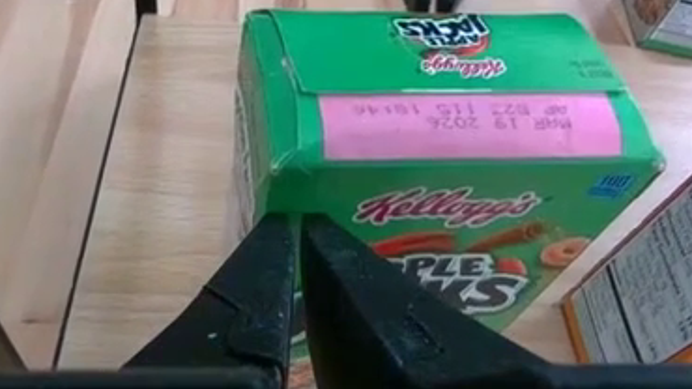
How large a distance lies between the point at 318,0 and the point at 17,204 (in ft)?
0.750

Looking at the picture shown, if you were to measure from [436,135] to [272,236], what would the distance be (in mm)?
33

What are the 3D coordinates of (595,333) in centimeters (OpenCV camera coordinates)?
(7.8, 4.4, 21.5)

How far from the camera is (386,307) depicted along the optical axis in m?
0.075

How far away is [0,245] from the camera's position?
0.247 m

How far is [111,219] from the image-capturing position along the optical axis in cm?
22.1

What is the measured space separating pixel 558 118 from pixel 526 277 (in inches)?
1.57

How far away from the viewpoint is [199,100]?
0.870 ft

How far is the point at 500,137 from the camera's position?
110mm

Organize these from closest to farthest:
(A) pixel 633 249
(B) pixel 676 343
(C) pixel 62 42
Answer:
(B) pixel 676 343 → (A) pixel 633 249 → (C) pixel 62 42

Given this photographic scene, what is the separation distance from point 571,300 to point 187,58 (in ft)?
0.611

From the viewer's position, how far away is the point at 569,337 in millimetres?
231

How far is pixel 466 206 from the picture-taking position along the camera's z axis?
11.6cm

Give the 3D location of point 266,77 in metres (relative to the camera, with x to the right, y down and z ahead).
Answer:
(-0.014, -0.021, 0.108)

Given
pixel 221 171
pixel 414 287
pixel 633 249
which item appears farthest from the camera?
pixel 221 171

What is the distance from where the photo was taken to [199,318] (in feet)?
0.226

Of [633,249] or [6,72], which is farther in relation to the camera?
[6,72]

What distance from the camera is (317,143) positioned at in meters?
0.101

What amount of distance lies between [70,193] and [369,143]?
0.693ft

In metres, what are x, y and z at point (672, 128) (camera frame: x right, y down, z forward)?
(0.186, -0.040, 0.386)

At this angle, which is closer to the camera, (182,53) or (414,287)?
(414,287)

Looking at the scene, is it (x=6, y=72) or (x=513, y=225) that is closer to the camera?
(x=513, y=225)

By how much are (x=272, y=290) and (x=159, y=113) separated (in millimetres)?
197
